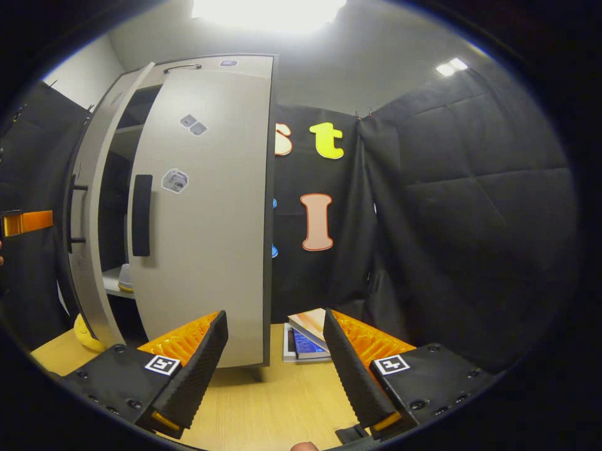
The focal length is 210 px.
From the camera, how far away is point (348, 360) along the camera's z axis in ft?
0.267

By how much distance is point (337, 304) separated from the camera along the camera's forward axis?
45.01 inches

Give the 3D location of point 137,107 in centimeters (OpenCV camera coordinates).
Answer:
(-49.9, -44.1, 36.4)

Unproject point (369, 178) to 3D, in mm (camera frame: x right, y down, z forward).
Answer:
(409, -314, 1112)

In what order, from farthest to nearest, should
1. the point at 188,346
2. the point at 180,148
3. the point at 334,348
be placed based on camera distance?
the point at 180,148 → the point at 334,348 → the point at 188,346

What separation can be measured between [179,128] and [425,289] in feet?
3.145

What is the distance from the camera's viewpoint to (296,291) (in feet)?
3.511

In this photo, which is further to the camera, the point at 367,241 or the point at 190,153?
the point at 367,241

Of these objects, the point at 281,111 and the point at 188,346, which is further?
the point at 281,111

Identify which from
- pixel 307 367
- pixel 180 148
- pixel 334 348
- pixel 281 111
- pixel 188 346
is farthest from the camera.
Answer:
pixel 281 111

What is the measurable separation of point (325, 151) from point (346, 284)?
2.936ft

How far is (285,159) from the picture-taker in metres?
1.021

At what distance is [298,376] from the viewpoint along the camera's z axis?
0.422m

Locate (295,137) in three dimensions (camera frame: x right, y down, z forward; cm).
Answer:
(-1.8, -56.4, 103.9)

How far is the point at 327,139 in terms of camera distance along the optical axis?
1.097 m

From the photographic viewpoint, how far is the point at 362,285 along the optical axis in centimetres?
112.7

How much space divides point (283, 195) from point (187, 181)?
2.603ft

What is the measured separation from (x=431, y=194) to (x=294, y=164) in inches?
27.67

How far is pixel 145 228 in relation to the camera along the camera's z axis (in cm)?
18.9

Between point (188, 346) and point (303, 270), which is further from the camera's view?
point (303, 270)

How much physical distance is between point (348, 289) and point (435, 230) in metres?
0.671

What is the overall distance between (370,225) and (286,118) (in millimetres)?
857

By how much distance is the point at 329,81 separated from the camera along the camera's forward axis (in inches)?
42.23
